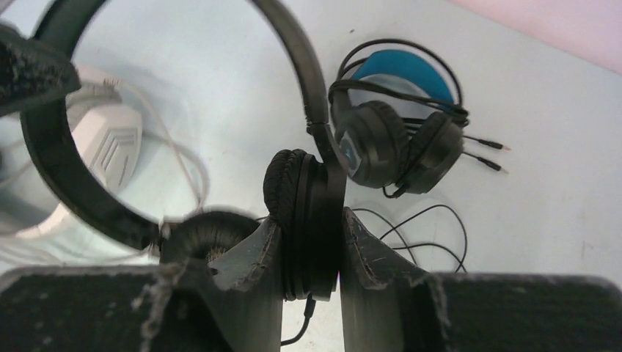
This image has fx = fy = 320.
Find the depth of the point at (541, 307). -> 3.2 centimetres.
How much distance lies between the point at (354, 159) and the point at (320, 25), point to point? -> 24.8 centimetres.
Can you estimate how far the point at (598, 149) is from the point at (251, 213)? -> 52.0 centimetres.
